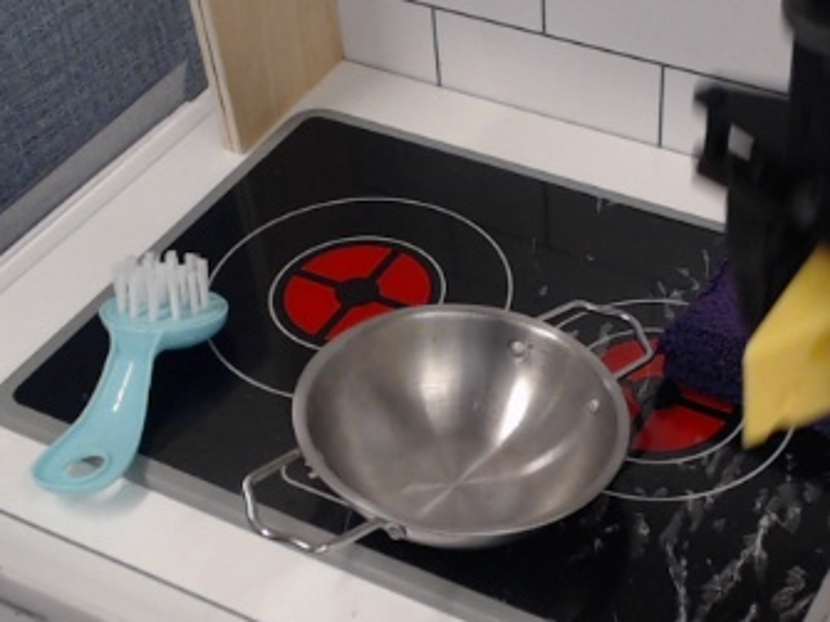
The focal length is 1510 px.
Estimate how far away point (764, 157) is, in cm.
38.5
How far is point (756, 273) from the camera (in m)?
0.396
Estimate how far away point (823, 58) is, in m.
0.339
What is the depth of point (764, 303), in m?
0.403
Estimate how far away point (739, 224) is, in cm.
39.1
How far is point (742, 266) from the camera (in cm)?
40.0
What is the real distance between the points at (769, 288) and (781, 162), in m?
0.035
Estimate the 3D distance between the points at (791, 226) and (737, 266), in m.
0.019
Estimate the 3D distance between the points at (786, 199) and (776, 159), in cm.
1.0
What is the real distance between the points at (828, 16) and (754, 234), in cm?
7.4
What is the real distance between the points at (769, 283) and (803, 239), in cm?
1.7
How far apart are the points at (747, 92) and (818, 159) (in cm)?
3.8
